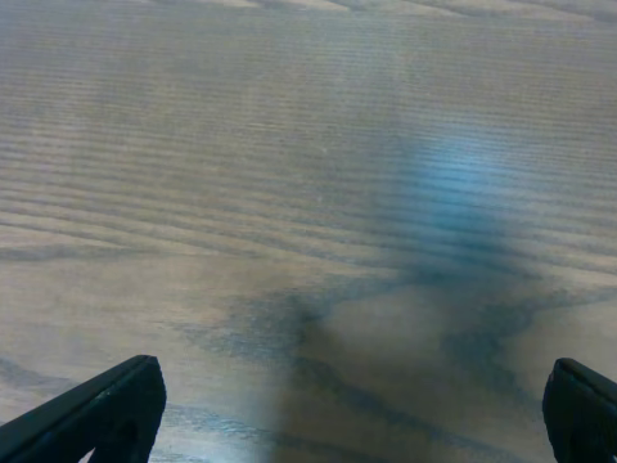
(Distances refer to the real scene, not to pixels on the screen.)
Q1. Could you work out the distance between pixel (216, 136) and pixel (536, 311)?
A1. They're about 18.7cm apart.

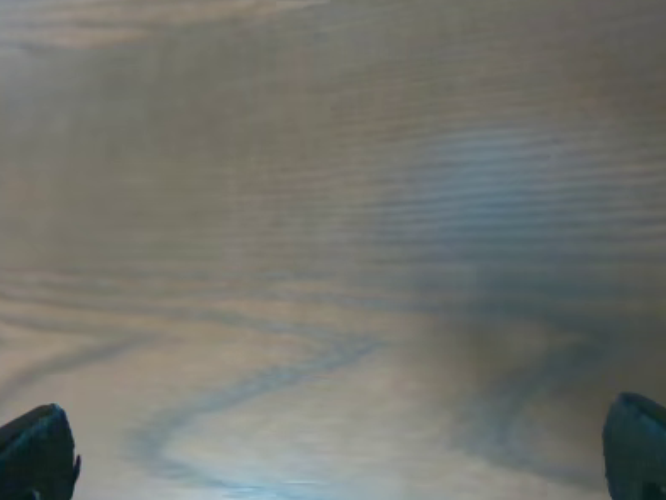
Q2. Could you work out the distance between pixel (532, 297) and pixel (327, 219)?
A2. They're about 9.1cm apart.

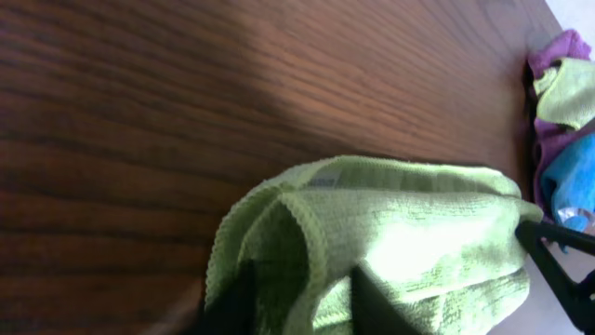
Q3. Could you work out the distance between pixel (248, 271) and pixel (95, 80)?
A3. They're about 6.9cm apart.

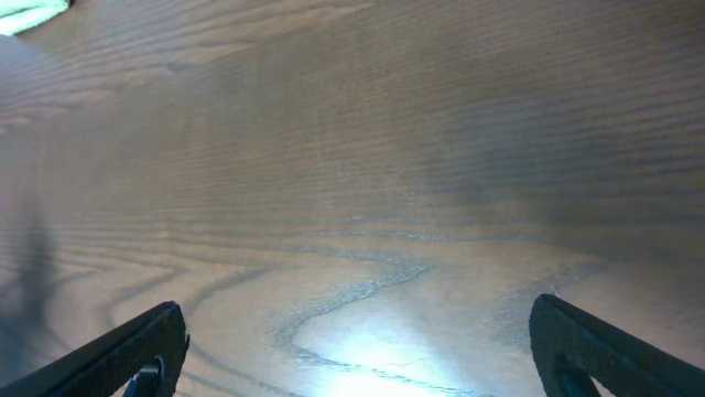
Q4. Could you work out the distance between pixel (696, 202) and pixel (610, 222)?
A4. They're about 3.3cm apart.

